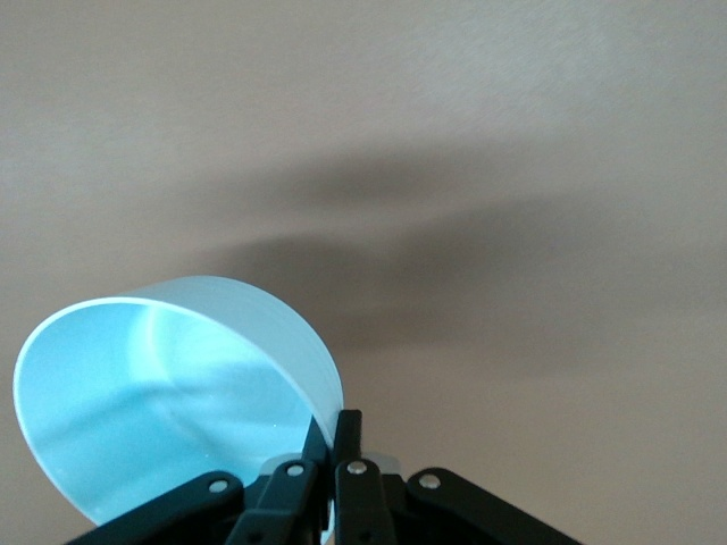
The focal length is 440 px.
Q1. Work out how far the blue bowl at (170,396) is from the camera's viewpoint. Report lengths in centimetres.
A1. 19.5

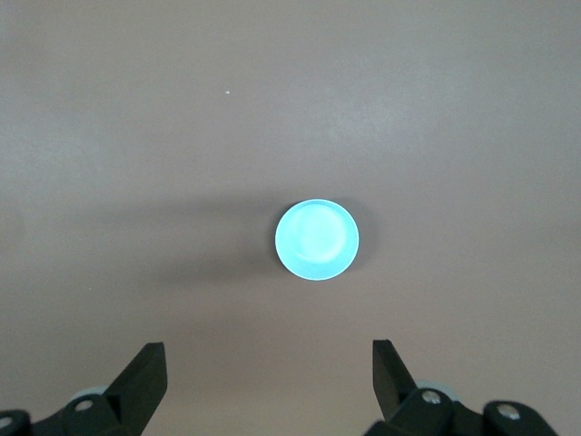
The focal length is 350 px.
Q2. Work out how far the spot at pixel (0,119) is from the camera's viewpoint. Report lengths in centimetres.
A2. 53.5

